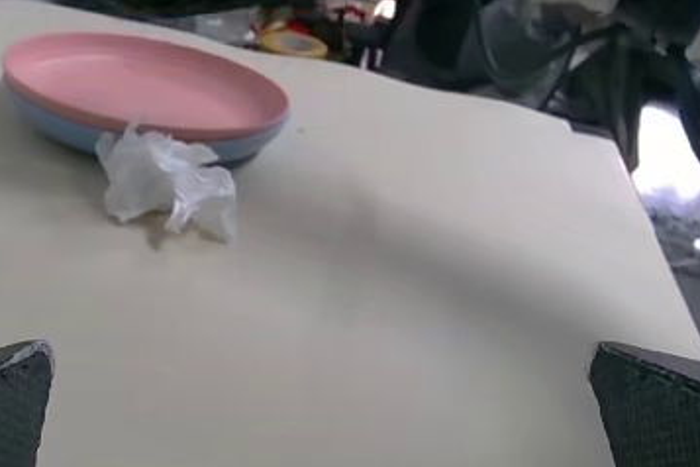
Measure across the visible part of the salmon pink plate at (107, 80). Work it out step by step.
Real size ≈ 18.8 cm
Opposite edges: (5, 67), (287, 105)
Size in pixels = √((287 − 5)² + (105 − 67)²) = 285 px
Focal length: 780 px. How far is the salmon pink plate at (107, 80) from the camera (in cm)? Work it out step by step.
Depth = focal length × real size / size in pixels = 780 × 18.8 / 285 = 51.5 cm
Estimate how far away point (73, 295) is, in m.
0.34
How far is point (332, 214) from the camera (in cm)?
45.3
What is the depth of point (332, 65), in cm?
74.4
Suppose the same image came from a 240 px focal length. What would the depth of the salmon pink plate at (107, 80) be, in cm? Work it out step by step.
Depth = focal length × real size / size in pixels = 240 × 18.8 / 285 = 15.8 cm
